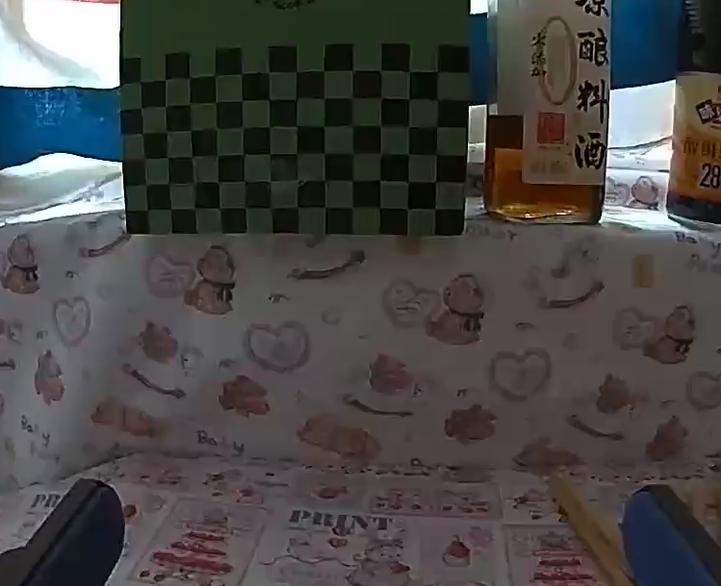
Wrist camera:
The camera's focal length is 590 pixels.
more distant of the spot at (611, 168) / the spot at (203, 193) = spot at (611, 168)
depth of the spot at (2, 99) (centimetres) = 31.4
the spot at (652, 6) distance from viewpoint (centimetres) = 32.1
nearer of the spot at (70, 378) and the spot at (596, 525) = spot at (596, 525)
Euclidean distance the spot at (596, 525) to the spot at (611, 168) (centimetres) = 25.1
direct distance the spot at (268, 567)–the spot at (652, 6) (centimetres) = 39.9
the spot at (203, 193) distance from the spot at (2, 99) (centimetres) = 17.1
